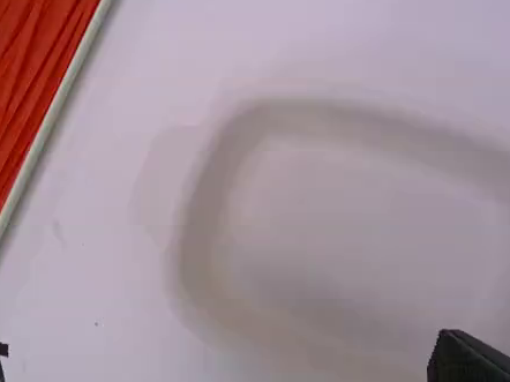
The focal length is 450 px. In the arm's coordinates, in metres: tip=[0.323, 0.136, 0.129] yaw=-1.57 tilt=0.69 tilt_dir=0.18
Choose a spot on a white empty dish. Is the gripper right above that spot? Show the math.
White empty dish: at (352, 229)
Spot straight below the gripper: (265, 319)
Gap right in the picture ≈ 0.051 m
Gap up in the picture ≈ 0.049 m
Picture right, in the arm's axes = (cos(yaw), sin(yaw)) = (cos(-1.57), sin(-1.57)) = (0.001, -1.000)
Picture up, in the arm's axes = (-sin(yaw), cos(yaw)) = (1.000, 0.001)
Move = gap right × picture right + gap up × picture up = 0.051 × (0.001, -1.000) + 0.049 × (1.000, 0.001) = (0.049, -0.051) m
Goal = tip + move = (0.323, 0.136) + (0.049, -0.051) = (0.372, 0.085) m
Distance to move = √(0.049² + (-0.051)²) = 0.071 m
Lined up (within 0.02 m)? 0.071 ≥ 0.02, so no
